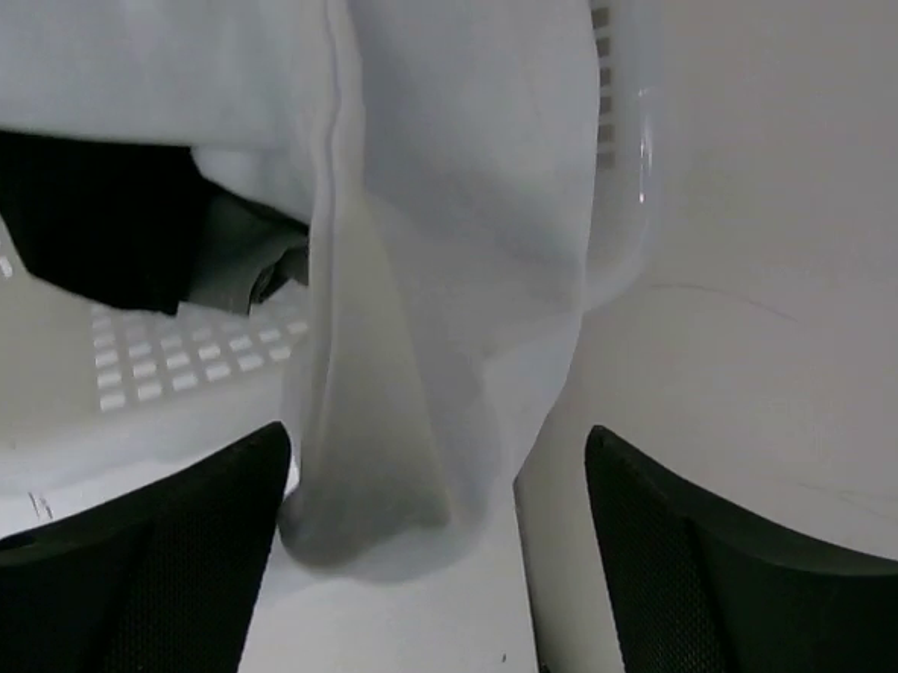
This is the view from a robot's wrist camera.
With the camera held level facing south, which way from centre lies the grey garment at (x=240, y=252), east or west? east
If the camera rolled a half turn around its lens axis, which side of the image would the black garment at (x=96, y=213) be on, left or right? right
If this photo were printed as a transparency, would the black garment at (x=96, y=213) appear on the left or right when viewed face-up? left
